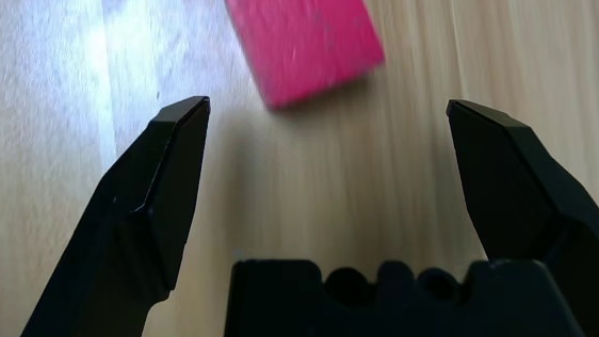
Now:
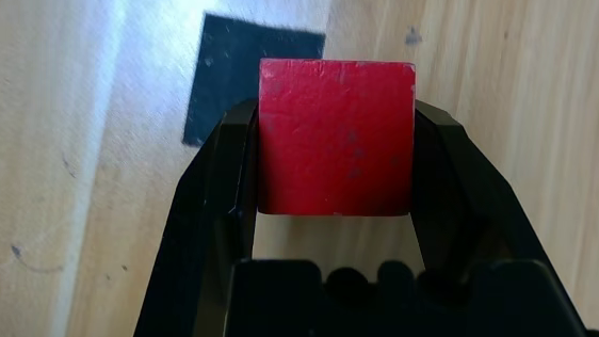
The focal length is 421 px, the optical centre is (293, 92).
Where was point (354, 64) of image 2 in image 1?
moved
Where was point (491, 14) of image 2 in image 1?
out of view
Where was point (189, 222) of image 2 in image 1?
on the gripper
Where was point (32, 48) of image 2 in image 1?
out of view
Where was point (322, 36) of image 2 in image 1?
out of view
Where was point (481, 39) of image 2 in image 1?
out of view
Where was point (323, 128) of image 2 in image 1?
moved
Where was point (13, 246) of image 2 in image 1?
out of view
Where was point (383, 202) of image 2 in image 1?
moved
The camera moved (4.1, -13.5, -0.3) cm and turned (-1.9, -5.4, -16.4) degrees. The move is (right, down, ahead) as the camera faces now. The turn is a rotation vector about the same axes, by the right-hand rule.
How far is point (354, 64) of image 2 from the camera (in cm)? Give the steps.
Match in image 1: it moved, so can't triangulate
Depth by eye ≈ 11.2 cm
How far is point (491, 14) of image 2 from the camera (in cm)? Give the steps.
Match in image 1: out of view, so can't triangulate
Depth by eye ≈ 16.8 cm
